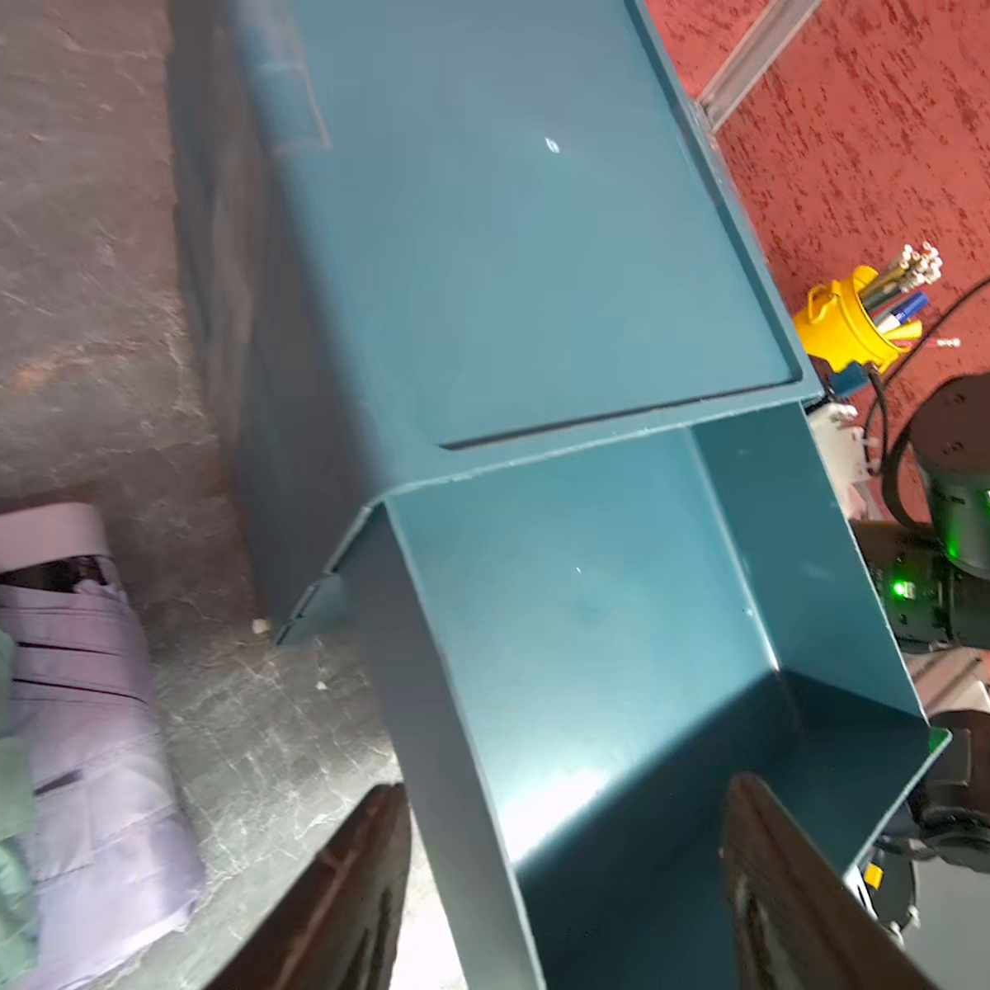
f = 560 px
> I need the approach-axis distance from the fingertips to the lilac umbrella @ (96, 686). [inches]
4.2 in
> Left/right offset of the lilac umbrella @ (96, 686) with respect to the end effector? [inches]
7.5 in left
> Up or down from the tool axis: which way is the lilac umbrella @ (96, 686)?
down
